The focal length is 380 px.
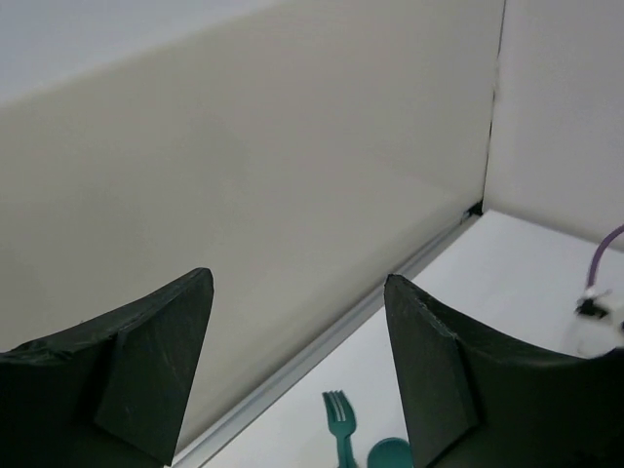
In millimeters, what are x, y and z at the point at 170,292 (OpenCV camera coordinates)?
(-43, 17, 116)

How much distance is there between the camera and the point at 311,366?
2.135 feet

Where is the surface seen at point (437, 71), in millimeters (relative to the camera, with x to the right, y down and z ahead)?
(210, -278, 639)

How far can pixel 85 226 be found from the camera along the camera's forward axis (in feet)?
1.193

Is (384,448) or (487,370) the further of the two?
(384,448)

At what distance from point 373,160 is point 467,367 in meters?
0.571

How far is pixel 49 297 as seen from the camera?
1.202 feet

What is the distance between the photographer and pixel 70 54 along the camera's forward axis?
1.072 ft

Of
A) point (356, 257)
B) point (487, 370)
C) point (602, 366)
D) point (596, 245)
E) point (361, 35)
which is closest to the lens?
point (602, 366)

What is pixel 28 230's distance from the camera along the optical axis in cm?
33.4

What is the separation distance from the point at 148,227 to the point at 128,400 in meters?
0.352

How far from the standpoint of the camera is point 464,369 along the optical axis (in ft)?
0.235

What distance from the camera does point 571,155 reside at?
0.737 metres

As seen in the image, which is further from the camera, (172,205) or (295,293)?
(295,293)

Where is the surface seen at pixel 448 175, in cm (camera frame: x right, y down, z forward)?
(28.7, -12.8, 80.0)

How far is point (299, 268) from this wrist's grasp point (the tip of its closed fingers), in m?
0.453

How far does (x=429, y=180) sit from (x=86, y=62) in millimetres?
607

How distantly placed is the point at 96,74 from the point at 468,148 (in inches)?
27.97

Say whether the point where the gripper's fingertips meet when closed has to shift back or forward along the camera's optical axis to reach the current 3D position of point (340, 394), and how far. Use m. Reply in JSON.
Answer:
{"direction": "forward", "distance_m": 0.204}

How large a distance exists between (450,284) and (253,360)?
40.3 cm

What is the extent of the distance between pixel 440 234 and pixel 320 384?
1.488 feet

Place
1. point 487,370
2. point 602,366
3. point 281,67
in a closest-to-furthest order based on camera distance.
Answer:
point 602,366, point 487,370, point 281,67

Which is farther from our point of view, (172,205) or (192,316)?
(172,205)

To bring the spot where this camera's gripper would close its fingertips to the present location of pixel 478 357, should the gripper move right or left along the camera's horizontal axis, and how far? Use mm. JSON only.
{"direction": "right", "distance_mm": 35}

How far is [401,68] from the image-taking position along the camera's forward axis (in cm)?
57.7

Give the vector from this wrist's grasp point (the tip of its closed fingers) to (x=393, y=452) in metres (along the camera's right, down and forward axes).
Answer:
(0.073, 0.161, 0.163)

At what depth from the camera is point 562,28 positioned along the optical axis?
2.129 feet
